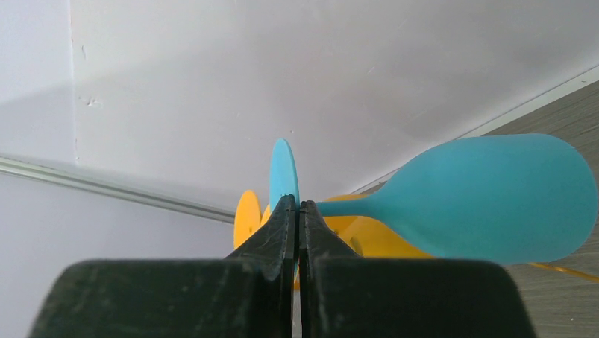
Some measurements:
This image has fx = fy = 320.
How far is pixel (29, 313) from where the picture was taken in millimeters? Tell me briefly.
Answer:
Its depth is about 688 mm.
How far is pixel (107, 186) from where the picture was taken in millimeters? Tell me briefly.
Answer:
Its depth is about 838 mm.
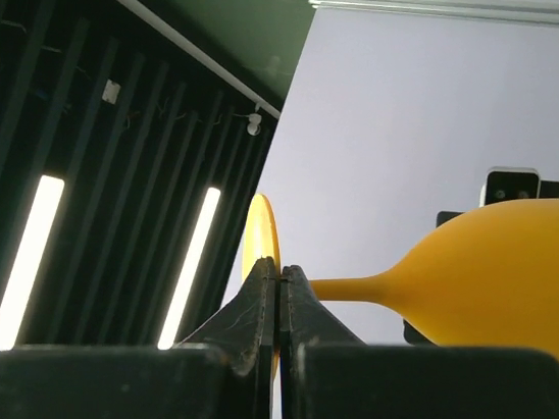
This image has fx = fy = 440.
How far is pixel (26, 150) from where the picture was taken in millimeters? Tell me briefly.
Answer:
Its depth is about 1711 mm.
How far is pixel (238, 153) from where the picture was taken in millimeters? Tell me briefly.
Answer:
Its depth is about 2808 mm.
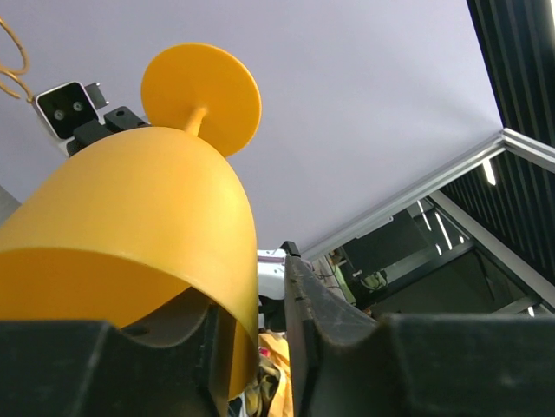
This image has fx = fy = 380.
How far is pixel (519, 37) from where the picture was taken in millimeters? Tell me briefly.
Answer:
Its depth is about 2464 mm.
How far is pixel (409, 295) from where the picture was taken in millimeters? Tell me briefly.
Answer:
Its depth is about 4846 mm.
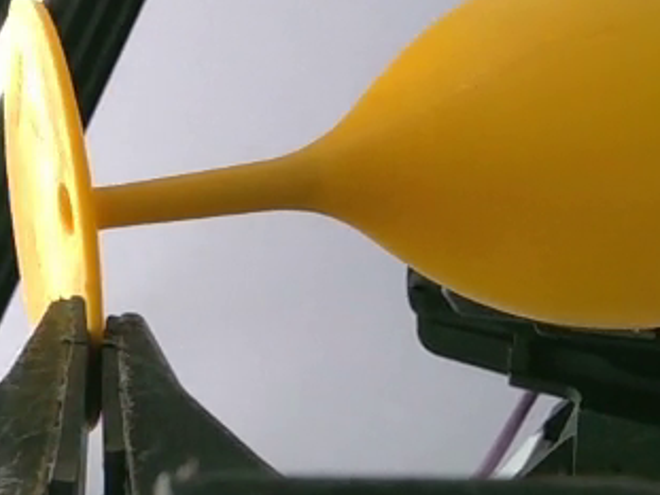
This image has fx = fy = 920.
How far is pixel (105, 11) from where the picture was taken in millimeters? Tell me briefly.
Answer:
Its depth is about 2778 mm.
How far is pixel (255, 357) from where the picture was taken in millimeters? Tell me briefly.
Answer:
Its depth is about 901 mm.
